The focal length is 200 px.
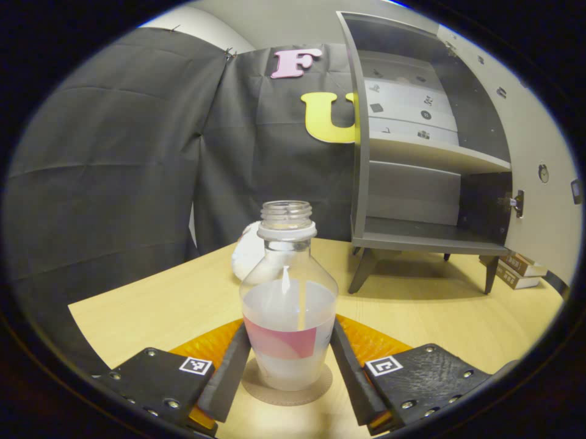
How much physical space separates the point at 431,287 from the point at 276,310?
49.3 centimetres

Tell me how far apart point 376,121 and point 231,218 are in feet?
2.798

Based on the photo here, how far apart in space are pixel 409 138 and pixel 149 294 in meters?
0.634

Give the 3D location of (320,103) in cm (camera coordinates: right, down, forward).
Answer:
(13.4, -63.8, 78.2)

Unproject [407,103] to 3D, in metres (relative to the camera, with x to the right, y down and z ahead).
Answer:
(0.426, -0.491, 0.507)

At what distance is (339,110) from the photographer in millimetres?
766

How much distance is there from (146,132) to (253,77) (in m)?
0.718

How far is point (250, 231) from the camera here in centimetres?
48.2

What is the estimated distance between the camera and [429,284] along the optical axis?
1.326 ft

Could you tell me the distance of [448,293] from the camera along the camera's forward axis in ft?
1.126

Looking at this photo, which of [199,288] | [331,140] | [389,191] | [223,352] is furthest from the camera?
[331,140]

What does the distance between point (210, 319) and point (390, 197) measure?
592mm

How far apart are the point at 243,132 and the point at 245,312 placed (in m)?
1.002

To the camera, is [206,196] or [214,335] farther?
[206,196]

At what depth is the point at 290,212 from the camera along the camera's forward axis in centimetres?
10.2

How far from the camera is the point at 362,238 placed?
1.062ft

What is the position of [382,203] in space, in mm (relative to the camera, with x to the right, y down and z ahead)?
(277, -57, 557)

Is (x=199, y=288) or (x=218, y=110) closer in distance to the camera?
(x=199, y=288)

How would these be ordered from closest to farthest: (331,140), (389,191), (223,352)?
1. (223,352)
2. (389,191)
3. (331,140)

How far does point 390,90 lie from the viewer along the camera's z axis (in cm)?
51.8

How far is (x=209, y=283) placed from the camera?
1.378 ft

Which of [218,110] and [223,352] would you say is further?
[218,110]

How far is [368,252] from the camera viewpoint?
1.149 ft
